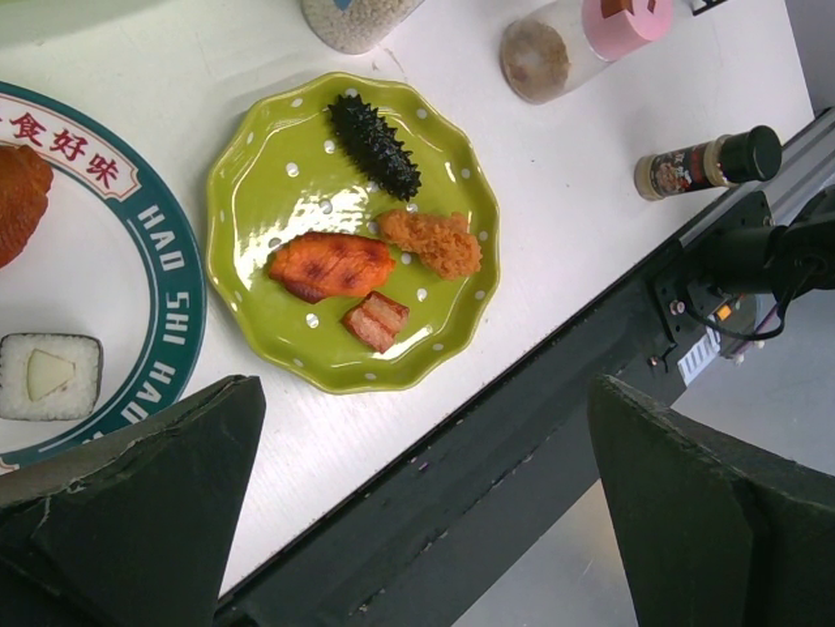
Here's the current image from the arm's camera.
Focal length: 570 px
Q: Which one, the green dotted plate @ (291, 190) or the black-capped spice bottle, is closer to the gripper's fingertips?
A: the green dotted plate
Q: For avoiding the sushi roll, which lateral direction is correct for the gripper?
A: right
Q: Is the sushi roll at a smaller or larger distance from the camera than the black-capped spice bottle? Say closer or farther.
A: closer
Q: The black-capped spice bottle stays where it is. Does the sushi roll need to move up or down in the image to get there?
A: up
